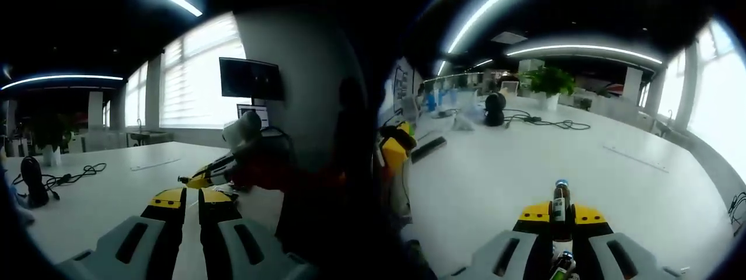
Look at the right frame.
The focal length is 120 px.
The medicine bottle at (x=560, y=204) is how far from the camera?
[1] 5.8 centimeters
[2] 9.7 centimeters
2
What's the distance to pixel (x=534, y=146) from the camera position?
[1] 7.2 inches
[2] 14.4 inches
2
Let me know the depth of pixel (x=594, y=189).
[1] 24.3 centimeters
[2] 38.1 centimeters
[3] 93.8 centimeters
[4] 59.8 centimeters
1
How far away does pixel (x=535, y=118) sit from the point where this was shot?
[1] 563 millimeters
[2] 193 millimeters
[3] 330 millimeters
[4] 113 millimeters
1
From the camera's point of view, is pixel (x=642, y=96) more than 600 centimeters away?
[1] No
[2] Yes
1
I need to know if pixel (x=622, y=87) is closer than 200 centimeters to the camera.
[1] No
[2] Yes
1
